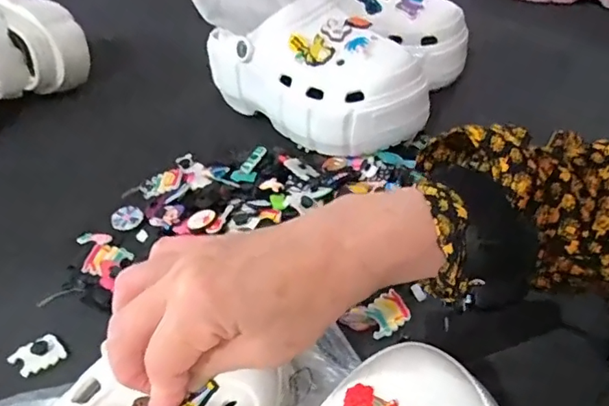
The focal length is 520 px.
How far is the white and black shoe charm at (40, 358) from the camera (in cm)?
36.1
